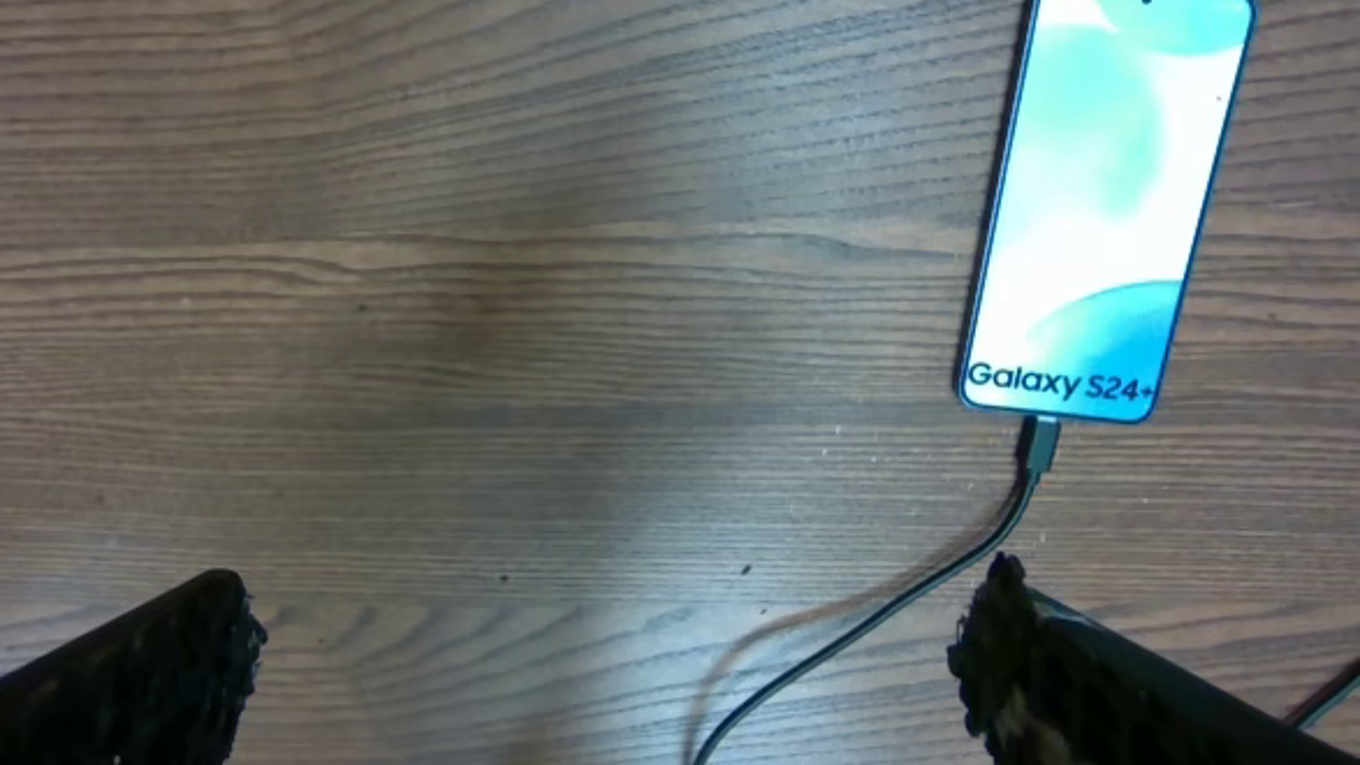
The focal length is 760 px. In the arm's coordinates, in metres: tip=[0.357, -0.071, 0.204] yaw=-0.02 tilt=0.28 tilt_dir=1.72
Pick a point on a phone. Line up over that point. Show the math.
Phone: pixel (1136, 45)
Spot straight below the gripper: (643, 340)
Error right in the image ≈ 0.173 m
Error up in the image ≈ 0.112 m
Image right, in the arm's axes = (cos(yaw), sin(yaw)) = (cos(-0.02), sin(-0.02)) = (1.000, -0.020)
Image up, in the arm's axes = (-sin(yaw), cos(yaw)) = (0.020, 1.000)
Move = error right × image right + error up × image up = 0.173 × (1.000, -0.020) + 0.112 × (0.020, 1.000) = (0.175, 0.109) m
Goal = tip + move = (0.357, -0.071) + (0.175, 0.109) = (0.532, 0.038) m
Length of the move = √(0.175² + 0.109²) = 0.206 m
Lined up to begin with (within 0.02 m)? 0.206 ≥ 0.02, so no
